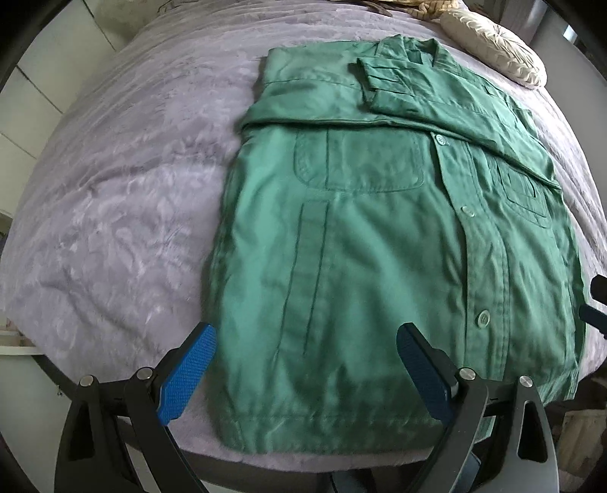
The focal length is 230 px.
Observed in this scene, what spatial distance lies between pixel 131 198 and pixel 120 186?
0.047 m

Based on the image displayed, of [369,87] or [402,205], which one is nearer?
[402,205]

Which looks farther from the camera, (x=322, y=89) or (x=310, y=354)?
(x=322, y=89)

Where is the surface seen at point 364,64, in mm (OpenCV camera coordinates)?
(95, -301, 263)

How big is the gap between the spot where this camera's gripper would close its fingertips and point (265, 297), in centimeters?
6.0

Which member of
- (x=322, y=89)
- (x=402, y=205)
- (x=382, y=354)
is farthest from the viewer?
(x=322, y=89)

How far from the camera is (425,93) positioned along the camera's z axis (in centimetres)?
24.9

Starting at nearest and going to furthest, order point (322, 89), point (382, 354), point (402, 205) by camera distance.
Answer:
point (382, 354) → point (402, 205) → point (322, 89)

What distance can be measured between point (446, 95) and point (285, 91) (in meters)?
0.251

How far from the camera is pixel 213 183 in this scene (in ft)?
0.707

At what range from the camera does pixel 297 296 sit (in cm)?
18.3

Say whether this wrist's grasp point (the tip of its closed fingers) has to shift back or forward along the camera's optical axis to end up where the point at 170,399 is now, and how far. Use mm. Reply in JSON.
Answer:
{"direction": "back", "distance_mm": 70}

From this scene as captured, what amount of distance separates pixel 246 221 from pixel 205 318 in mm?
91

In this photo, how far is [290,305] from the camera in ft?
0.594

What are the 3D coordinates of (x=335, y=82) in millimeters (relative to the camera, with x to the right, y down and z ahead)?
(44, -241, 255)

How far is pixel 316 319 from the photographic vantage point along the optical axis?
174 mm

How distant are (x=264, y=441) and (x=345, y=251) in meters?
0.183

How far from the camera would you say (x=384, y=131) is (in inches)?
9.18

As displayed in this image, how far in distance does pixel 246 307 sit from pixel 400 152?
0.220 m

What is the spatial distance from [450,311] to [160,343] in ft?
0.846

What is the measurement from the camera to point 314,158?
222 millimetres

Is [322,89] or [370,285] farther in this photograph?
[322,89]

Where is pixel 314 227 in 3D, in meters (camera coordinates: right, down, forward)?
(0.009, -0.025, 0.198)

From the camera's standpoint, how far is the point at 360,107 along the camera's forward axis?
0.243m

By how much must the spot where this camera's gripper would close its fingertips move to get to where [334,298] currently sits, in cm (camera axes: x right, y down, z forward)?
(2.4, -0.4, 4.6)

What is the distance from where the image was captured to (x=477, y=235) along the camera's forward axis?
173 mm

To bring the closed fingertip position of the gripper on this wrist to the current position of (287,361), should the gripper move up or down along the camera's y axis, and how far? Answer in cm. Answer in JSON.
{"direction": "down", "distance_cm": 4.7}
